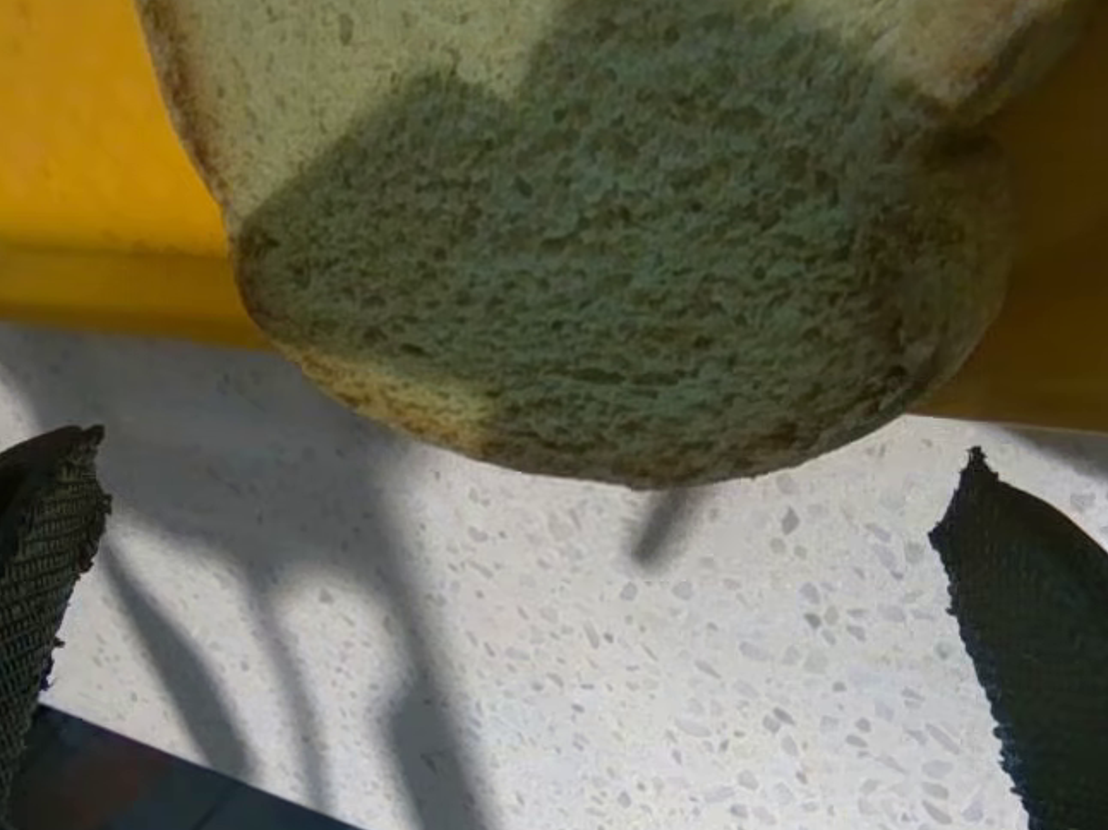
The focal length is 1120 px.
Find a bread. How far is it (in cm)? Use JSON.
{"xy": [597, 160], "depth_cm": 10.4}
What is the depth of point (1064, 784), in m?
0.101
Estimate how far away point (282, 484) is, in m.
0.230
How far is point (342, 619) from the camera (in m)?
0.244
